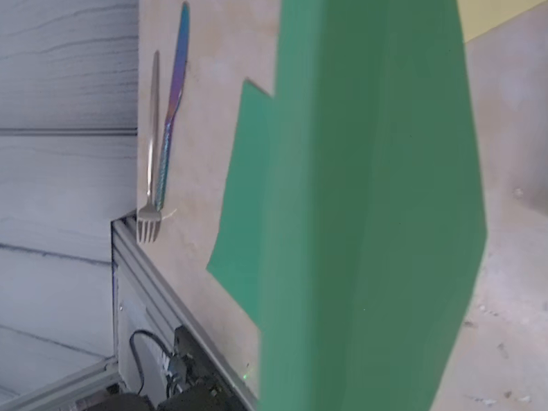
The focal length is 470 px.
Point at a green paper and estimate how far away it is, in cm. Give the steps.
Position in the image: (235, 259)
Endpoints: (233, 297), (246, 82)
Size in the image = √((246 − 233)² + (297 − 82)²) = 215 px
True size ≈ 19.7 cm
Depth = focal length × true size / size in the image = 470 × 19.7 / 215 = 43.1 cm
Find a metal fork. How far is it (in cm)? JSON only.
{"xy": [147, 215], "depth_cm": 56.0}
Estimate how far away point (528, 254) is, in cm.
22.9
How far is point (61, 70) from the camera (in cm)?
53.3
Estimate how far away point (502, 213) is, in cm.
23.5
